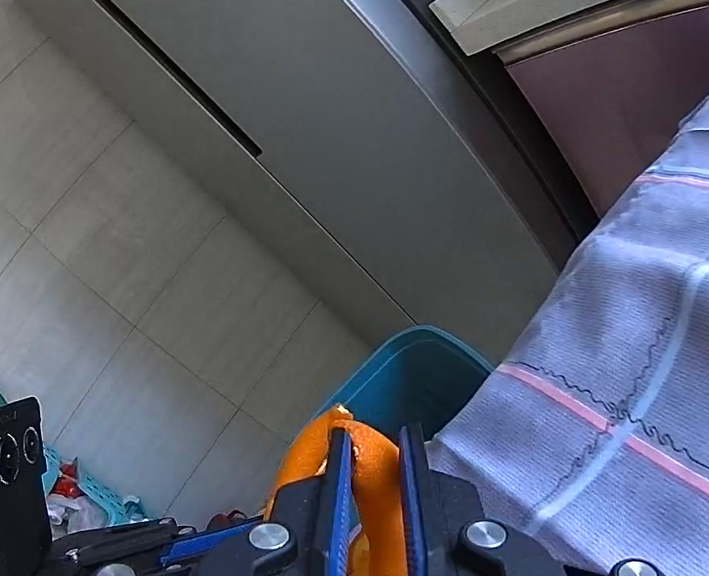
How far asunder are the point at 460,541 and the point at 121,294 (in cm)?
144.3

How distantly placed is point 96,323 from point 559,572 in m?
1.455

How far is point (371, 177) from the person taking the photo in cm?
66.5

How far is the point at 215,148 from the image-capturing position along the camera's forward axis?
2.666ft

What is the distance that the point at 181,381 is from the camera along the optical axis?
4.688 feet

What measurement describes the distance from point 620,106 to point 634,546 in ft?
1.549

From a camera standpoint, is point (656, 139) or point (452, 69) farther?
point (452, 69)

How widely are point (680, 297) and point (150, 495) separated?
154.1 cm

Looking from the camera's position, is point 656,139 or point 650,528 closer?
point 650,528

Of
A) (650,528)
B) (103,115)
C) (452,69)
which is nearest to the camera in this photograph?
(650,528)

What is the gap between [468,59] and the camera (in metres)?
0.550

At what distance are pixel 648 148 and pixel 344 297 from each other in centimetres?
68.3

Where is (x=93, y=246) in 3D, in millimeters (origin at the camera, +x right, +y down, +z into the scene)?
(-754, -129, 1293)

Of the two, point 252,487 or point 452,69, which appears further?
point 252,487

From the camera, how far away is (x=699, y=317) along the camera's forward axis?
0.158 metres

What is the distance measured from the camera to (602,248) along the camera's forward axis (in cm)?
22.7

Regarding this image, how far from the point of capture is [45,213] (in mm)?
1217

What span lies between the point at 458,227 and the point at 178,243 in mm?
1032

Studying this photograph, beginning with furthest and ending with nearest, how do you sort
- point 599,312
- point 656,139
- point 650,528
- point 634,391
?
1. point 656,139
2. point 599,312
3. point 634,391
4. point 650,528

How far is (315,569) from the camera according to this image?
0.072 metres

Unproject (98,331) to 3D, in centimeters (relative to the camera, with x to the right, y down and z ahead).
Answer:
(-74.1, 11.5, 129.6)

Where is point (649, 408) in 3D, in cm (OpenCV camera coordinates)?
(10.5, 4.2, 15.0)

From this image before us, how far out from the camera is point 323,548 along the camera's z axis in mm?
76
